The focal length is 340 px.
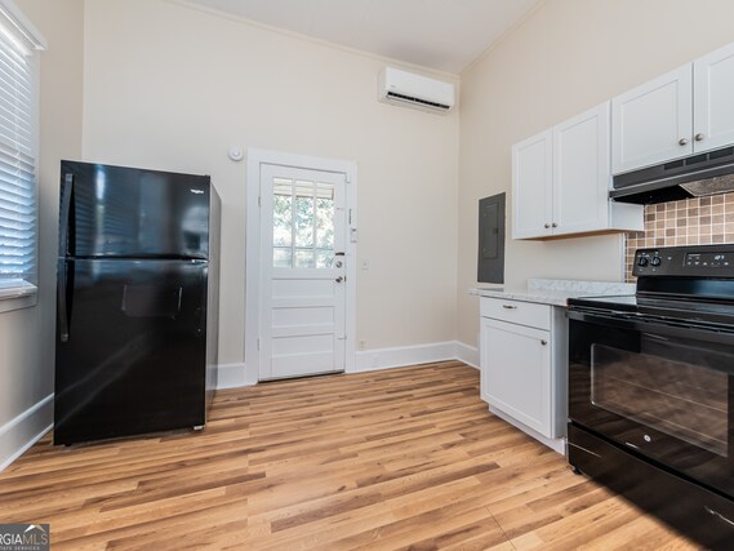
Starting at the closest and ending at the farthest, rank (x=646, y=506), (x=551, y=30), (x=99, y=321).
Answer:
(x=646, y=506) < (x=99, y=321) < (x=551, y=30)

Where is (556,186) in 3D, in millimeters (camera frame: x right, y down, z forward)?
(1296, -606, 2244)

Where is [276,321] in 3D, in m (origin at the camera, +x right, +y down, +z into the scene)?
(-0.83, 0.43, 3.19)

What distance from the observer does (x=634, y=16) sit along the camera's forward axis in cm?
207

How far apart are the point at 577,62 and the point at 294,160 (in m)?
2.44

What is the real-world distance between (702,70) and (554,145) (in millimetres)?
815

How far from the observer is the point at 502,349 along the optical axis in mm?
2254

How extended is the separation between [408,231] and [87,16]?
318cm

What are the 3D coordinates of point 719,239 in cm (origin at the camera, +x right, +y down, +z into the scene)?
(180, -18, 165)

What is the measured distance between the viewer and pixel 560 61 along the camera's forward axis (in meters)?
2.61

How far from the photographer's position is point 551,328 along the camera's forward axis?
1.88 meters

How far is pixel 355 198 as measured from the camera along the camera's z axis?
3428 millimetres

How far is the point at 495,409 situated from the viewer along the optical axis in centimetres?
240

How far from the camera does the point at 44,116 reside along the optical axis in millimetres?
2217

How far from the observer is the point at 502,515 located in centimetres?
144

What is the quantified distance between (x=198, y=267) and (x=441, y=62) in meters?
3.25

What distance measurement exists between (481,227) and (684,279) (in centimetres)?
196

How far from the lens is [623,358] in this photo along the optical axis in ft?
4.94

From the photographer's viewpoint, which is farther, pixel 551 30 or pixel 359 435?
pixel 551 30

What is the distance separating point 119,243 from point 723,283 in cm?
314

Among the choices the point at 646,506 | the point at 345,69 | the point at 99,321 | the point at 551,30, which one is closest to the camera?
the point at 646,506

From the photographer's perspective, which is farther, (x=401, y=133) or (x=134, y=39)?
(x=401, y=133)

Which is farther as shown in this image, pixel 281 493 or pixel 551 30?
pixel 551 30
